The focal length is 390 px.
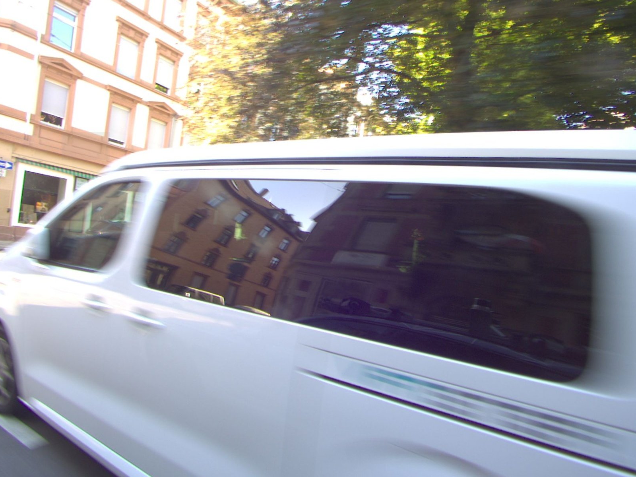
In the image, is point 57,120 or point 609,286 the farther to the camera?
point 57,120

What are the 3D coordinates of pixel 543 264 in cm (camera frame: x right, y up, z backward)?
(65, -7, -114)

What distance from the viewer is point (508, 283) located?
1.15m

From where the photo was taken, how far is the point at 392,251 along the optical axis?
4.33ft

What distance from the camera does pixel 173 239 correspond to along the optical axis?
6.37 feet

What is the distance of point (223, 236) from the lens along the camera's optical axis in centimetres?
172

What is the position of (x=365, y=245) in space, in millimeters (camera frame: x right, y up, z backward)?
(163, -23, -1357)

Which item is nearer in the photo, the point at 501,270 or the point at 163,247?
the point at 501,270

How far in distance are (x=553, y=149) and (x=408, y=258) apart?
1.77 feet

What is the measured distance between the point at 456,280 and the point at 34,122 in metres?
20.1

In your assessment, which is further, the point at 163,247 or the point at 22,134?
the point at 22,134

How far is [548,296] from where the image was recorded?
1.18 meters

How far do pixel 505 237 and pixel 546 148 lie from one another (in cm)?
30

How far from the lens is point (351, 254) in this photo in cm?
135

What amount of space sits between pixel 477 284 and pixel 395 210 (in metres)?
0.35

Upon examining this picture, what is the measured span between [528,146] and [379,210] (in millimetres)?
492

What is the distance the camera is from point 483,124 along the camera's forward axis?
127 centimetres

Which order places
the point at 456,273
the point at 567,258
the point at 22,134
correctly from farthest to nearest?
the point at 22,134
the point at 456,273
the point at 567,258

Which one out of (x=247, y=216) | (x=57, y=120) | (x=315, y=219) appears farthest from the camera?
(x=57, y=120)

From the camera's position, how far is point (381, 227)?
4.49 ft

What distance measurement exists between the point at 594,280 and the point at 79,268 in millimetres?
2575

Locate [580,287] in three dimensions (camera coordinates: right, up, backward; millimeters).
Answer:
(682, -123, -1033)

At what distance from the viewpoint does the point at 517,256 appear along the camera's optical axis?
1132 mm
